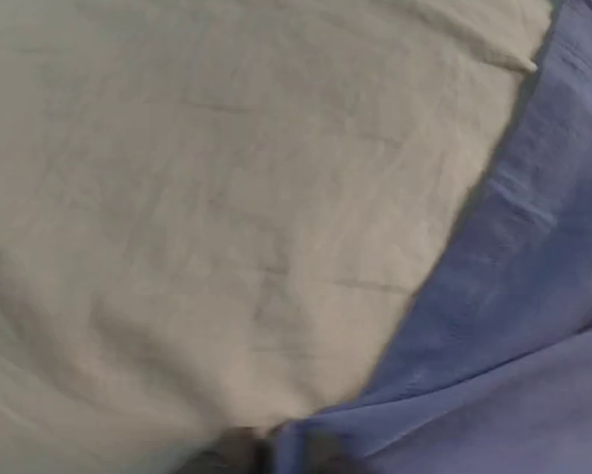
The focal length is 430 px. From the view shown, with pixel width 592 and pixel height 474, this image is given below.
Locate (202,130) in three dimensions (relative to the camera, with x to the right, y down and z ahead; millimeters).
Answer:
(-37, -43, 164)

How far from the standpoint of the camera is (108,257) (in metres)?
0.135

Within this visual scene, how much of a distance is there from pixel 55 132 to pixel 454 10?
0.749 feet

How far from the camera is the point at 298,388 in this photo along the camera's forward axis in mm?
118

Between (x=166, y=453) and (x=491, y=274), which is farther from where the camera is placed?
(x=491, y=274)

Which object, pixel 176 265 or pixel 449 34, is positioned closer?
pixel 176 265

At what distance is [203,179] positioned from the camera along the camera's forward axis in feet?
0.500

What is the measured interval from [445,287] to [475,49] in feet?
0.476

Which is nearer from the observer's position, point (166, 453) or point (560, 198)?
point (166, 453)

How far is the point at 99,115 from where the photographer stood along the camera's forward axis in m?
0.168

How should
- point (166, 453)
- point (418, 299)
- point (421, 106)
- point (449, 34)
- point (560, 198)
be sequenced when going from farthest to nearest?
1. point (449, 34)
2. point (421, 106)
3. point (560, 198)
4. point (418, 299)
5. point (166, 453)

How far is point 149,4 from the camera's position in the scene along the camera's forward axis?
0.701 feet

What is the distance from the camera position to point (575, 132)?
0.178 metres

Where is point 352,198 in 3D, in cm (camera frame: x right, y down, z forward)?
(2.0, -1.4, 15.1)

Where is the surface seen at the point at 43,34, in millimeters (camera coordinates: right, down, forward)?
(-146, -119, 202)

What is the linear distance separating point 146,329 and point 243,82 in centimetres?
11.4

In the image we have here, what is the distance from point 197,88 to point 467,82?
128mm

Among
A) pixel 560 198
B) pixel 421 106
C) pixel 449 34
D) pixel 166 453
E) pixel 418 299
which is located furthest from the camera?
pixel 449 34

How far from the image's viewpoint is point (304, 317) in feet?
0.421

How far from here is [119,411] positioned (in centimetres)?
11.1

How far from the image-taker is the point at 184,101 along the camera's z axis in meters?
0.172

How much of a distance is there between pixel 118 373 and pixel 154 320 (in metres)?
0.020

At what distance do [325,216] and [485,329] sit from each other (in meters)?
0.066
